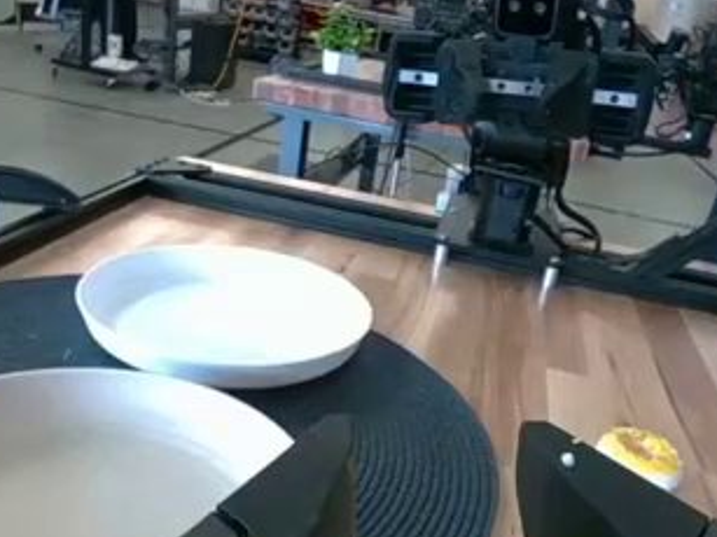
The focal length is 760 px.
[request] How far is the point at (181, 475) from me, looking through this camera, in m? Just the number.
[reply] 0.358
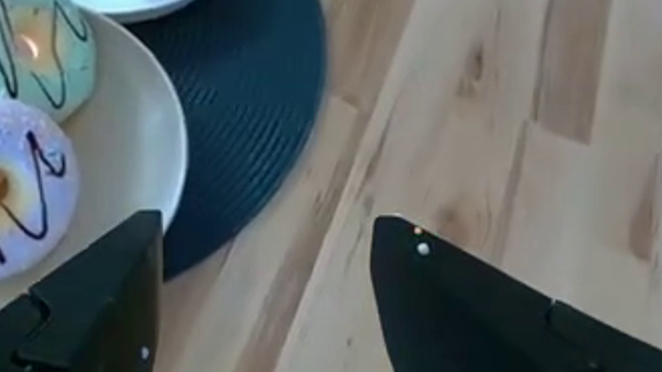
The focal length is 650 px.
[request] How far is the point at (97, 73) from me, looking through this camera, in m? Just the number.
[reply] 0.357
